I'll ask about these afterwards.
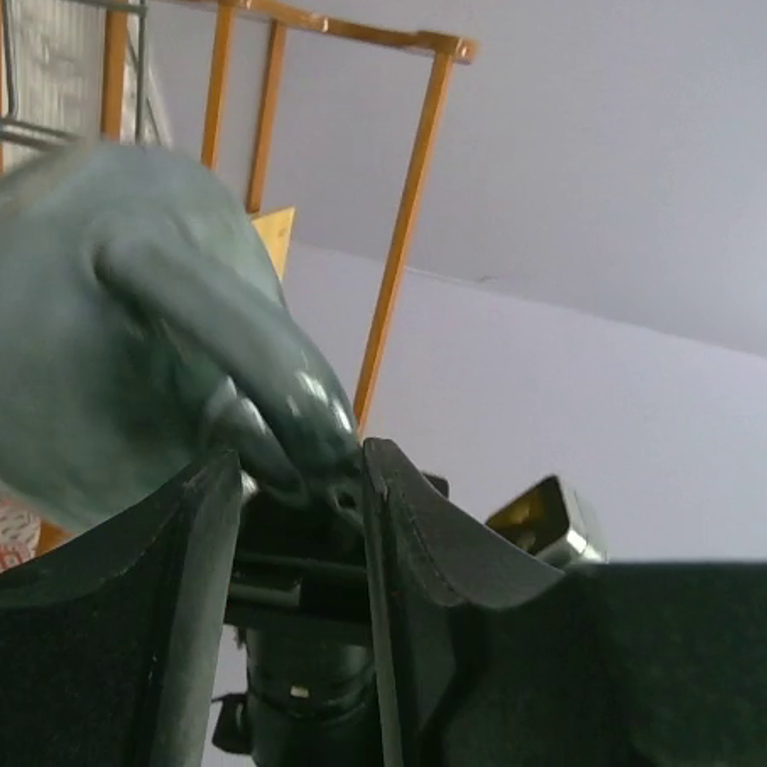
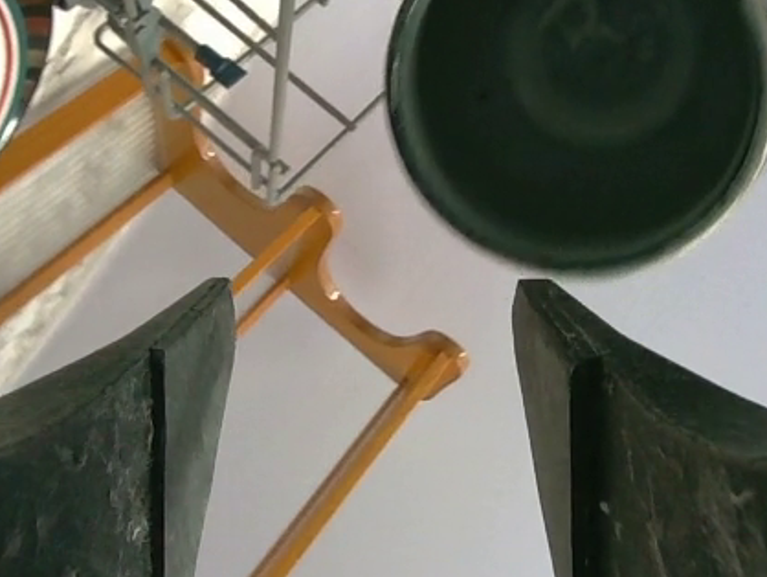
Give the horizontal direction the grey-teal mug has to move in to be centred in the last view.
left
